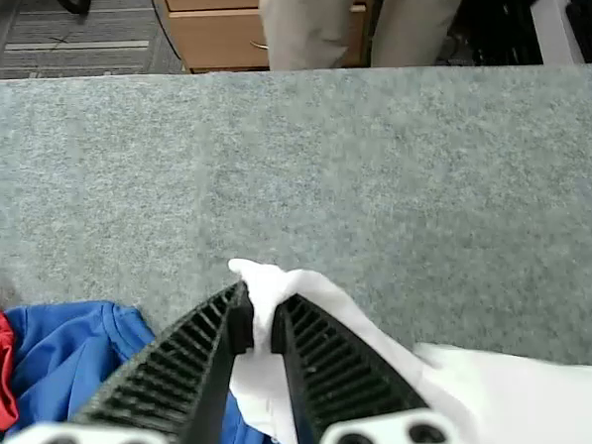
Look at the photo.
The point at (31, 7): more than 300 centimeters from the lens or not? Write 1 for yes and 0 for no.
0

Camera distance of the point at (473, 222)? Measure in cm. Use a full sentence.
The camera is separated from the point at (473, 222) by 33.3 centimeters.

How do the point at (136, 332) and the point at (31, 134) compare, which is closer to the camera? Use a full sentence.
Of the point at (136, 332) and the point at (31, 134), the one in front from the camera's view is the point at (136, 332).

Depth to the point at (579, 160), please. Measure in cm. Use a full sentence.
The estimated depth of the point at (579, 160) from the camera is 34.0 centimeters.

Measure how far the point at (89, 219) and the point at (473, 222) are from each other. Measure in cm. Use a full sentence.
The distance of the point at (89, 219) from the point at (473, 222) is about 30.0 centimeters.

What distance is the point at (89, 219) from the camera at? Measure in cm. Use a full sentence.
The point at (89, 219) is at a depth of 36.6 centimeters.

